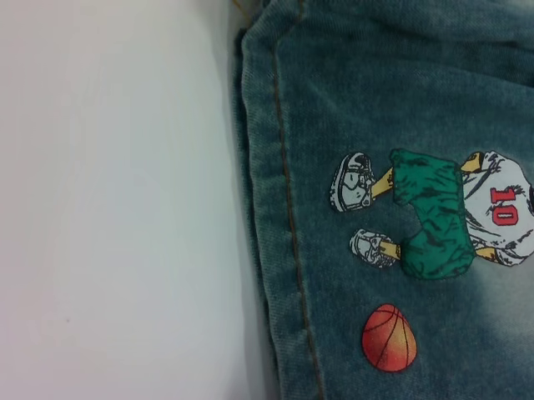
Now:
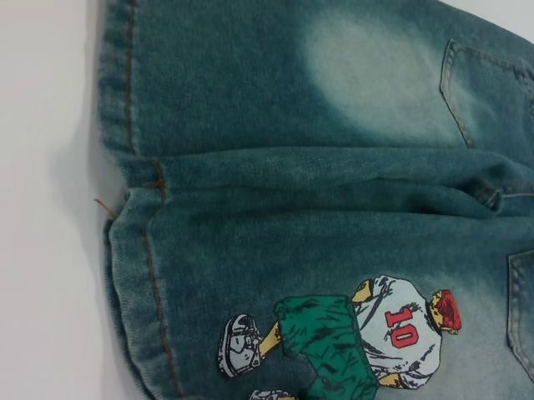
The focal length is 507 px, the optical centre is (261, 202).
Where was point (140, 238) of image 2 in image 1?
[269, 55]
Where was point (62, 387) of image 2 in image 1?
[190, 183]
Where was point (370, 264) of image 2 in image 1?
[483, 138]
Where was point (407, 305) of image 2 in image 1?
[512, 186]
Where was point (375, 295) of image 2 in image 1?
[483, 169]
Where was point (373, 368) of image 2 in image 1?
[471, 238]
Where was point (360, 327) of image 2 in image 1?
[465, 196]
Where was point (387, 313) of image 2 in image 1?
[492, 189]
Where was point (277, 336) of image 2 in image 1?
[389, 182]
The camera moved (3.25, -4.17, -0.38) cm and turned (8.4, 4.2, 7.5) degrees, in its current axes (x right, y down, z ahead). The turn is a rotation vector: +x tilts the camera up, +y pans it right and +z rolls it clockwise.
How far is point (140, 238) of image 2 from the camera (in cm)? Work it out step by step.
In image 1: (269, 55)
Lens distortion: small
Corrected for the turn = (269, 55) rotated by (-8.4, -4.2, -7.5) degrees = (218, 135)
Shift in y = 135 - 238 = -103 px
Pixels from centre = 135 - 202 = -67 px
Depth = (focal length * move down - pixels from centre * move ahead) / shift = (507 * (-4.17) - (-67) * (-0.38)) / (-103) = (-2114.19 - 25.46) / (-103) = -2139.65 / (-103) = 20.8 cm
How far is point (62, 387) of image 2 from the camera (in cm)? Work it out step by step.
In image 1: (190, 183)
Lens distortion: small
Corrected for the turn = (190, 183) rotated by (-8.4, -4.2, -7.5) degrees = (154, 270)
Shift in y = 270 - 387 = -117 px
Pixels from centre = 270 - 202 = 68 px
Depth = (focal length * move down - pixels from centre * move ahead) / shift = (507 * (-4.17) - 68 * (-0.38)) / (-117) = (-2114.19 - (-25.84)) / (-117) = -2088.35 / (-117) = 17.8 cm
